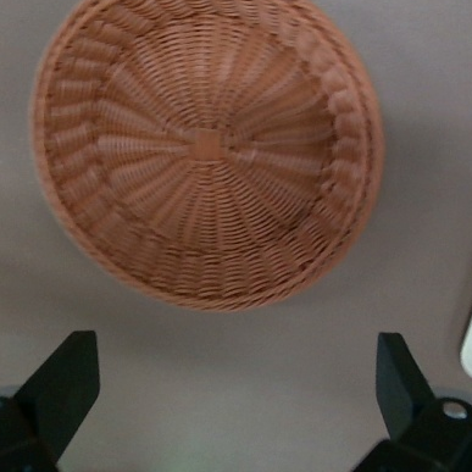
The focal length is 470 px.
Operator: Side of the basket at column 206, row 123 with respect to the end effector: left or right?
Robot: left
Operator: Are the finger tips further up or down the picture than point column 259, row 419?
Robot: up
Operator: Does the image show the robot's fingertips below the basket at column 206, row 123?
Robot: yes
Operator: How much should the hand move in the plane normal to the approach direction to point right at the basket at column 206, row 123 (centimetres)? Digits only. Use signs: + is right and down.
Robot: (-4.8, -6.3)
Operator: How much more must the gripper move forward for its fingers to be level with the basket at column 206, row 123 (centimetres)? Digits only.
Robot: 27.0
